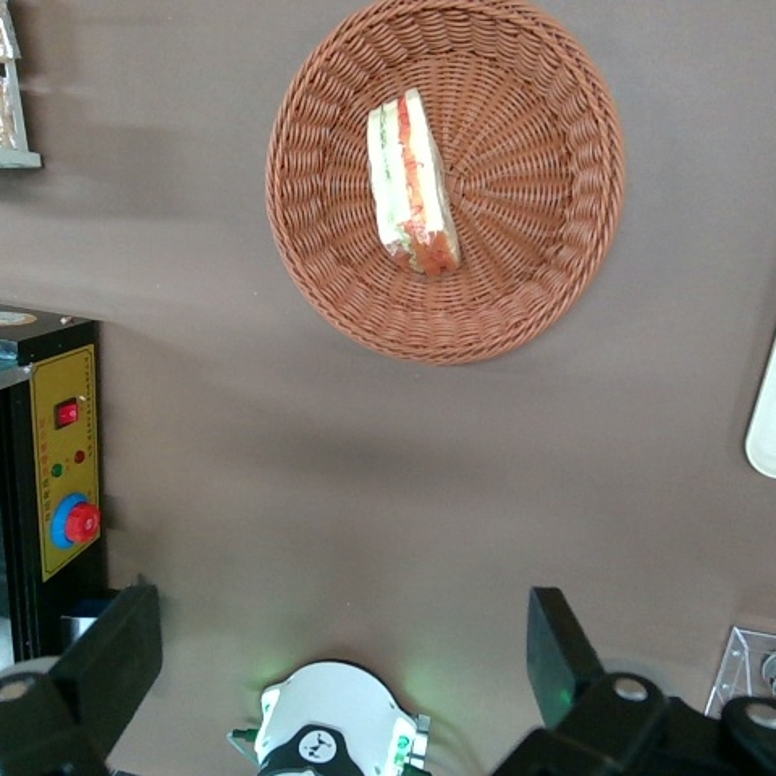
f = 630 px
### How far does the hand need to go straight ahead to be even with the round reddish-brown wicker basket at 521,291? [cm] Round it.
~41 cm.

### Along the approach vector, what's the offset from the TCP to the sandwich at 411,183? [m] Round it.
~0.33 m.

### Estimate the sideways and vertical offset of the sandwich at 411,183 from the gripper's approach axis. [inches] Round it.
1 in right, then 6 in up.

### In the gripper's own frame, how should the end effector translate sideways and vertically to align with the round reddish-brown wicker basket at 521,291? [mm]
126 mm right, then 78 mm up.

